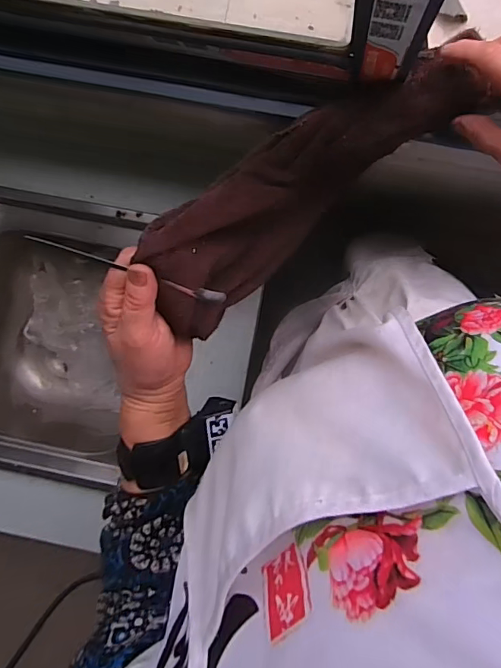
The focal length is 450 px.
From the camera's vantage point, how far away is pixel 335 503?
0.197 meters

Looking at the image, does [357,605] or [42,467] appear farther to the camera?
[42,467]

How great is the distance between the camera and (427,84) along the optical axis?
316 millimetres

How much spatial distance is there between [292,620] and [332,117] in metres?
0.336

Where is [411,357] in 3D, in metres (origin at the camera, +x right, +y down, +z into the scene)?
(0.082, 0.011, 0.225)

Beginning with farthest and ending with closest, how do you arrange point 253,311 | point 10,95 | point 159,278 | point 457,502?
point 253,311
point 10,95
point 159,278
point 457,502

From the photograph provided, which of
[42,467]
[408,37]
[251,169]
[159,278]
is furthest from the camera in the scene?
[42,467]

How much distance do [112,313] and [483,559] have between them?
278 mm

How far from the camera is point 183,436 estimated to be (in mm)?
412

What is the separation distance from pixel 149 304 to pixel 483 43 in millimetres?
308

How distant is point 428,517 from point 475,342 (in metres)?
0.087

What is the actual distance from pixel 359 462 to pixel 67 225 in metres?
0.684

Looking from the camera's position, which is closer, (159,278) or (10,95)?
(159,278)

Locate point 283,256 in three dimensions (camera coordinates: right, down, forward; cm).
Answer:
(3.4, -7.9, 43.2)

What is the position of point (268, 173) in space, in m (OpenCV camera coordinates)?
(0.017, -0.152, 0.400)

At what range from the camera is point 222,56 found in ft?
1.164

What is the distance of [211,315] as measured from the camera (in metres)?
0.360

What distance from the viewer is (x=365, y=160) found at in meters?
0.386

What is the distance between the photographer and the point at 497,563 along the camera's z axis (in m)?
0.166

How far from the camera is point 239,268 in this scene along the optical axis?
1.278 feet

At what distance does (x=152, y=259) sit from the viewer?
322mm

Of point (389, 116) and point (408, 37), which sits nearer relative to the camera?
point (408, 37)

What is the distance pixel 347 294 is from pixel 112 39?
1.099 feet
